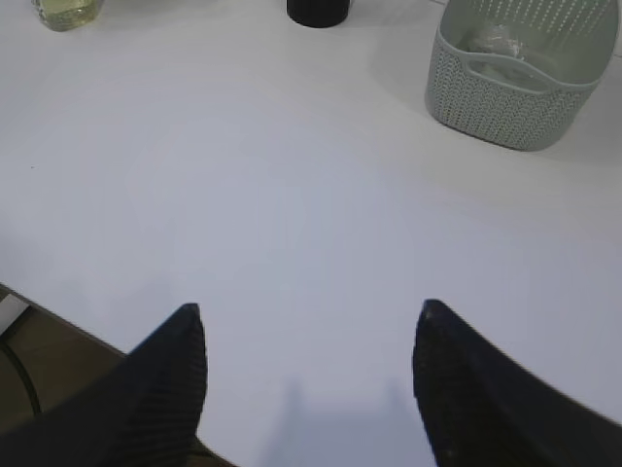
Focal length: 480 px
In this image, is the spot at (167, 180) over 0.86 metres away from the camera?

nope

